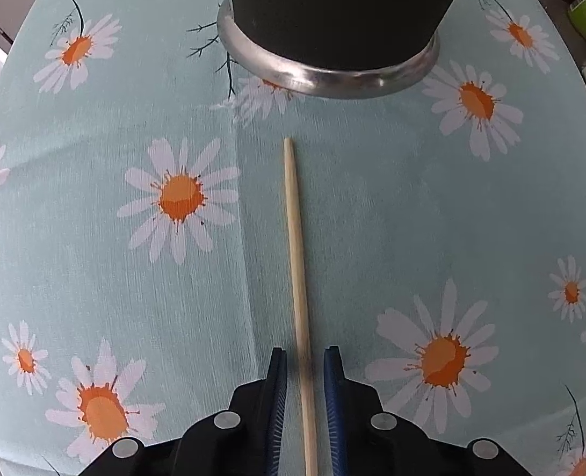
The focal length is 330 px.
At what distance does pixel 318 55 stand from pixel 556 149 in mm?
147

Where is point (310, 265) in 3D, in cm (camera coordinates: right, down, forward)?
(0.7, 1.1, 13.2)

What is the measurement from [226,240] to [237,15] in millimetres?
107

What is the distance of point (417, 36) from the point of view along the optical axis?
121 mm

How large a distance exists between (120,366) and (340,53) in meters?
0.164

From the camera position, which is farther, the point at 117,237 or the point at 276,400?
the point at 117,237

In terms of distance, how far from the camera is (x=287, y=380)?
0.408ft

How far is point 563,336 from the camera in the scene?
130mm

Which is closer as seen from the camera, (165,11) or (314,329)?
(314,329)

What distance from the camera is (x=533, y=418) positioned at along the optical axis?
12.3 cm

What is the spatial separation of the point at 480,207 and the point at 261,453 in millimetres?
137

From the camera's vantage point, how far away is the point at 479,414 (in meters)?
0.123

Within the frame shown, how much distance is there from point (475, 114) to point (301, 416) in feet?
0.552

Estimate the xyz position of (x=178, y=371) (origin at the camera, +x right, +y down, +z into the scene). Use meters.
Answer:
(-0.048, 0.054, 0.123)

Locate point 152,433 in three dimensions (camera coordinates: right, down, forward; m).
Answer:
(-0.063, 0.084, 0.118)

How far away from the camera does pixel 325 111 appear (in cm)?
14.3

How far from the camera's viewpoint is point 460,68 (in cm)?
15.2

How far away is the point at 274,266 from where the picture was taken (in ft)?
0.431

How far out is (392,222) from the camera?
136 mm

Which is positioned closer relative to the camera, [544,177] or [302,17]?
[302,17]
